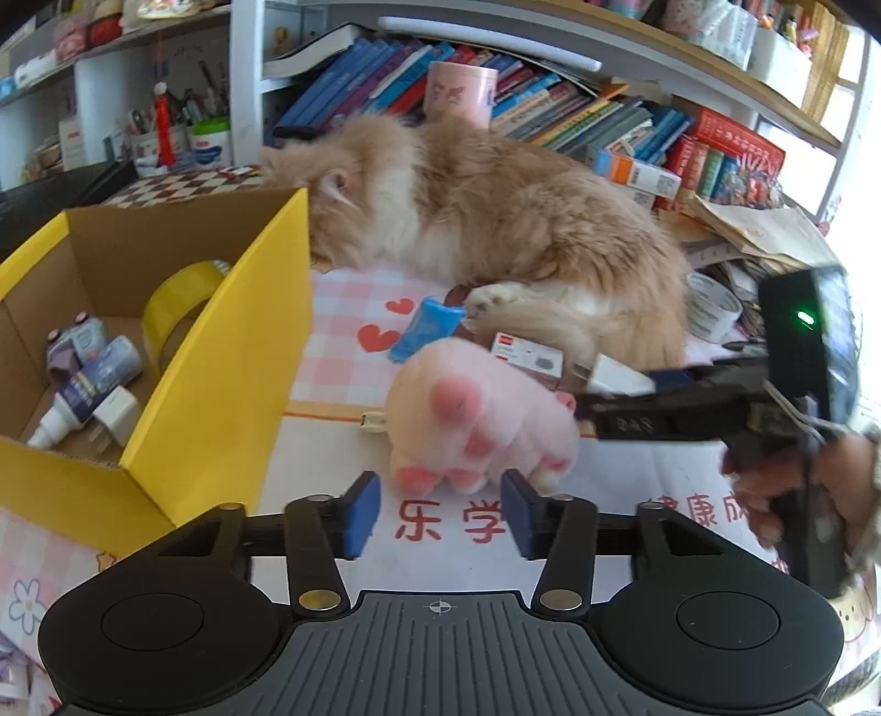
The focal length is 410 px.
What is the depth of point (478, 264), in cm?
35.9
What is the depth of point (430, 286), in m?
0.377
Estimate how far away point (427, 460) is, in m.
0.193
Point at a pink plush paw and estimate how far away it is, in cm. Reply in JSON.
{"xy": [417, 481], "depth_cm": 20.2}
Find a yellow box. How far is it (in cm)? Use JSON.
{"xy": [200, 446], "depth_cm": 13.7}
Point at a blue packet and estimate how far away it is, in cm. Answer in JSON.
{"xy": [435, 321], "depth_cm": 28.7}
